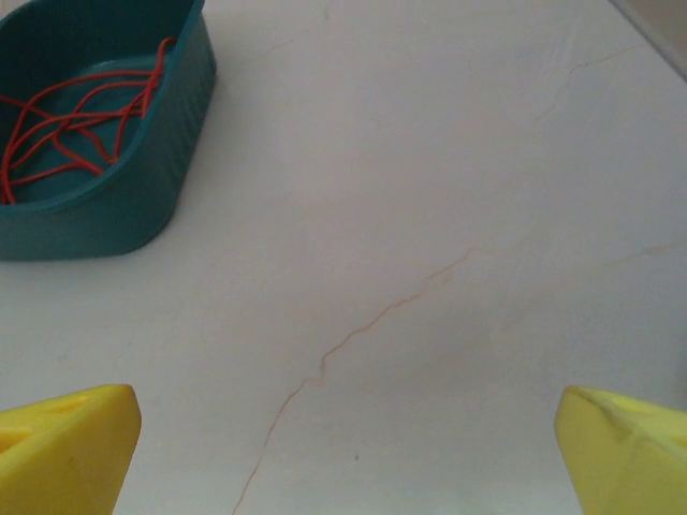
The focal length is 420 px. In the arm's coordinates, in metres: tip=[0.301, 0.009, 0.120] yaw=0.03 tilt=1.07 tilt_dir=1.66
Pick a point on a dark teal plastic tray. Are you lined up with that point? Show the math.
Dark teal plastic tray: at (72, 215)
Where the gripper would land if it went straight down: (372, 474)
Error right in the picture: about -0.149 m
Error up in the picture: about 0.114 m
Picture right, in the arm's axes = (cos(yaw), sin(yaw)) = (cos(0.03), sin(0.03)) = (1.000, 0.030)
Picture up, in the arm's axes = (-sin(yaw), cos(yaw)) = (-0.030, 1.000)
Move = error right * picture right + error up * picture up = -0.149 * (1.000, 0.030) + 0.114 * (-0.030, 1.000) = (-0.152, 0.110) m
Goal = tip + move = (0.301, 0.009) + (-0.152, 0.110) = (0.149, 0.119) m
Distance to move = sqrt((-0.152)^2 + 0.110^2) = 0.188 m
Lined up (within 0.02 m)? 0.188 >= 0.02, so no
